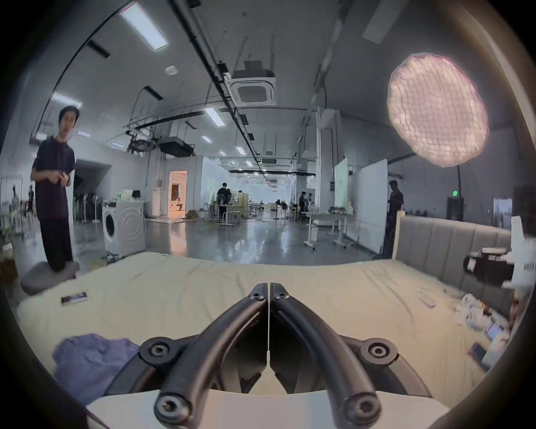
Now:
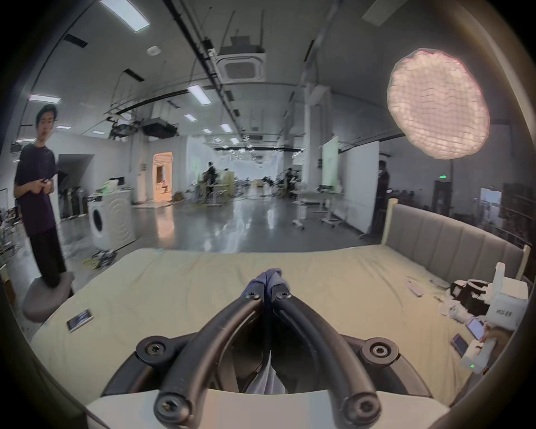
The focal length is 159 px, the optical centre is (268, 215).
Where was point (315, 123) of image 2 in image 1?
[326, 146]
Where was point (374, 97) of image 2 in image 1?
[383, 117]
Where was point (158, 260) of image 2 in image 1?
[162, 262]
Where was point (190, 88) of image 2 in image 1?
[206, 109]
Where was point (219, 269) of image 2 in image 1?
[220, 275]
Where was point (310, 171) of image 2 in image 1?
[322, 193]
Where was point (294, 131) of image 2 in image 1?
[306, 155]
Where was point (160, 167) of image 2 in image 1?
[176, 186]
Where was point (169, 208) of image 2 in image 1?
[182, 225]
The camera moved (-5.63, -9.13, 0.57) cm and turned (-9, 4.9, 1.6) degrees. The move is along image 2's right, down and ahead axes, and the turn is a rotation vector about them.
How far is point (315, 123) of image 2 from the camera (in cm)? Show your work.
In image 1: (326, 146)
Lens distortion: too large to triangulate
Depth by eye ≈ 528.9 cm
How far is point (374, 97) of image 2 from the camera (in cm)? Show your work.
In image 1: (383, 117)
Lens distortion: too large to triangulate
Depth by eye ≈ 436.7 cm
